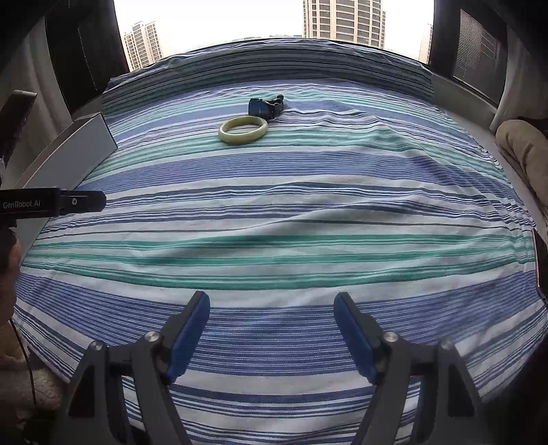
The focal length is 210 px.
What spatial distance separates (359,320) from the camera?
0.274 ft

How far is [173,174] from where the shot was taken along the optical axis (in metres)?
0.254

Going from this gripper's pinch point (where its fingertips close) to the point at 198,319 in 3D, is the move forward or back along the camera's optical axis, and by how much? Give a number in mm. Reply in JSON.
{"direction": "back", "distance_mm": 35}

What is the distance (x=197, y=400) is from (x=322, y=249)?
0.519 ft

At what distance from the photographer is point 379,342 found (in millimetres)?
68

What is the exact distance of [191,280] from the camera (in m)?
0.167

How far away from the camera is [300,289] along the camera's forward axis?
15.7 centimetres

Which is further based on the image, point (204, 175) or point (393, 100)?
point (393, 100)

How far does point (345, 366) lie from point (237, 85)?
65.4 centimetres

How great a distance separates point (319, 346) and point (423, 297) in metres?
0.100

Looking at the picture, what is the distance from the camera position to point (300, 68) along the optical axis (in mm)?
470

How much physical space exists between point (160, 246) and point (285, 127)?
0.833 feet

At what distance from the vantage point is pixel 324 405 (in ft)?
0.343

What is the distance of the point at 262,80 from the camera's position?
0.497 meters

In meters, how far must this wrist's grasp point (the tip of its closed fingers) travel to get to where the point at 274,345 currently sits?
0.041

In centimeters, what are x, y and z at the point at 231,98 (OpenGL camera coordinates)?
(-9.4, 32.4, -41.2)

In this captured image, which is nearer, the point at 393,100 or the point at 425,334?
the point at 425,334

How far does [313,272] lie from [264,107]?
27.8cm

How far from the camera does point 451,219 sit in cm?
18.3

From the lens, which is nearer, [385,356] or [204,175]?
[385,356]

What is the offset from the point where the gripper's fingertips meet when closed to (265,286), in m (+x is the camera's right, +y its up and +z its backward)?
(-0.005, -0.003, -0.031)

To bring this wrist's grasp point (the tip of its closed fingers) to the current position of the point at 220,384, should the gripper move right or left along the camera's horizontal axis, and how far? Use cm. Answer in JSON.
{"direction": "left", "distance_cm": 3.7}

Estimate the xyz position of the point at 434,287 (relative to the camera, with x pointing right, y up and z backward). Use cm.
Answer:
(14.7, -4.6, -14.3)

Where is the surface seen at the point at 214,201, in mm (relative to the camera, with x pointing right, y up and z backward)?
(-61, 37, -217)

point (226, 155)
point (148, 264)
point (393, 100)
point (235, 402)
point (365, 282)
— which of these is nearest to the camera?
point (235, 402)

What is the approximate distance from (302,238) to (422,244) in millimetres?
123

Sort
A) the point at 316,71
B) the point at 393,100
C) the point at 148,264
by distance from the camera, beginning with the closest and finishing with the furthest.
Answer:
the point at 148,264
the point at 393,100
the point at 316,71
